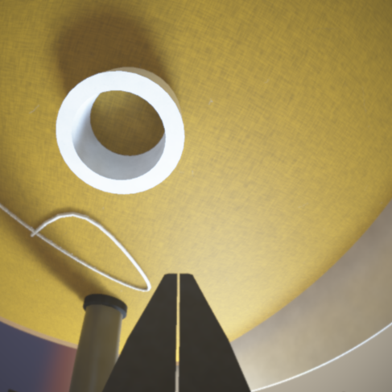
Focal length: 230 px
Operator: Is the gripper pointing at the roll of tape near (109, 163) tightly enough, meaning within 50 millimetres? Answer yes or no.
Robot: no
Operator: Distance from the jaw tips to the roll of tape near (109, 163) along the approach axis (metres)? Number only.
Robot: 0.114
